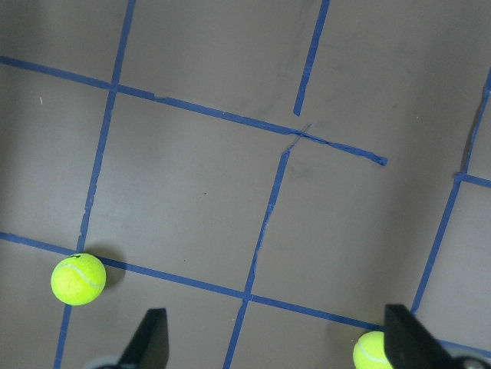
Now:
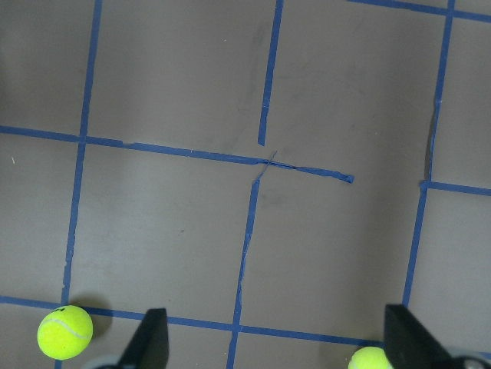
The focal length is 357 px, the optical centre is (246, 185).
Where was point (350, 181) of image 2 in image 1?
[383, 163]
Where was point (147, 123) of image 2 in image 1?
[182, 78]
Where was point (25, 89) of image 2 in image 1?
[60, 27]
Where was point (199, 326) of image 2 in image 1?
[210, 289]
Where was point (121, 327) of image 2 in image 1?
[133, 281]
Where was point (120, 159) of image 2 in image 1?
[150, 112]
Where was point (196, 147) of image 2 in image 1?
[228, 109]
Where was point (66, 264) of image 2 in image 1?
[85, 212]
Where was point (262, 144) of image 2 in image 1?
[298, 114]
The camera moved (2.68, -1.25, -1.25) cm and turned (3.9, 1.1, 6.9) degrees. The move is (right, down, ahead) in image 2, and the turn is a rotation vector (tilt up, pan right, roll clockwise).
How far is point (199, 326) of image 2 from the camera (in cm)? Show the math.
In image 1: (210, 289)
Lens distortion: small
With the camera's turn undone = (210, 289) rotated by (-3.9, -1.1, -6.9) degrees = (217, 320)
Parallax in x = 217 - 199 = 18 px
Pixels from centre = 217 - 246 = -29 px
Depth = (focal length * move right - pixels from centre * move ahead) / parallax = (357 * 2.68 - (-29) * (-1.25)) / 18 = (956.76 - 36.25) / 18 = 920.51 / 18 = 51.1 cm
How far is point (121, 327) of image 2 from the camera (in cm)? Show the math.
In image 1: (133, 281)
Lens distortion: small
With the camera's turn undone = (133, 281) rotated by (-3.9, -1.1, -6.9) degrees = (137, 322)
Parallax in x = 137 - 121 = 16 px
Pixels from centre = 137 - 246 = -109 px
Depth = (focal length * move right - pixels from centre * move ahead) / parallax = (357 * 2.68 - (-109) * (-1.25)) / 16 = (956.76 - 136.25) / 16 = 820.51 / 16 = 51.3 cm
